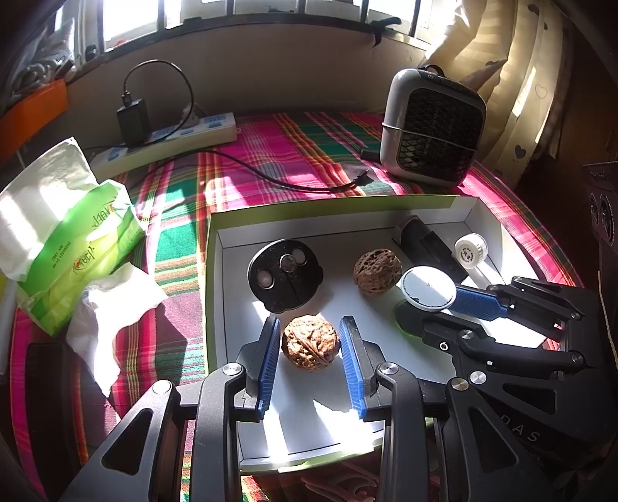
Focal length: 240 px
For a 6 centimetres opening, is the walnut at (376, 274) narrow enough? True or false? true
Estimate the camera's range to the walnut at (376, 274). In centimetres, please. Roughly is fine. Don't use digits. fourteen centimetres
